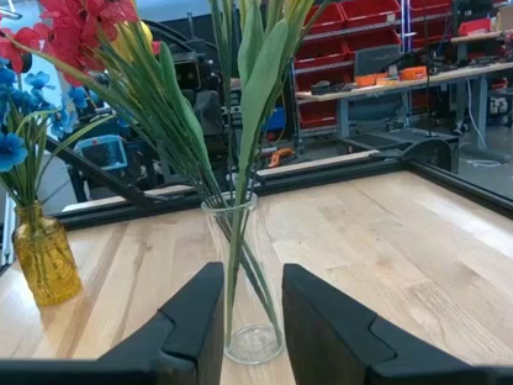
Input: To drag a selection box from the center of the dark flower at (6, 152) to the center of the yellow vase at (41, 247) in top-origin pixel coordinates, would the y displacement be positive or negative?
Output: Positive
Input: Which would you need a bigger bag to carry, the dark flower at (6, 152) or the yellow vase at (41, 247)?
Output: The yellow vase
